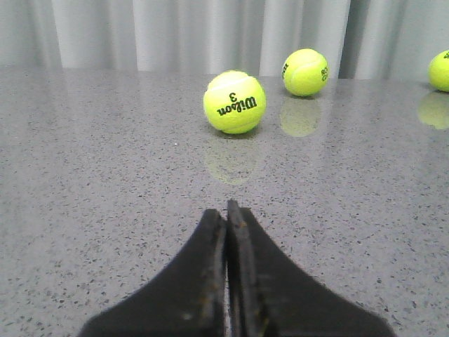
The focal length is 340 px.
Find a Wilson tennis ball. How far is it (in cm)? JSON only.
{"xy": [438, 67], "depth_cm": 54.1}
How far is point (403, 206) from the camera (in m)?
0.26
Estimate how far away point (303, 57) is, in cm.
48.7
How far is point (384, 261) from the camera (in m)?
0.21
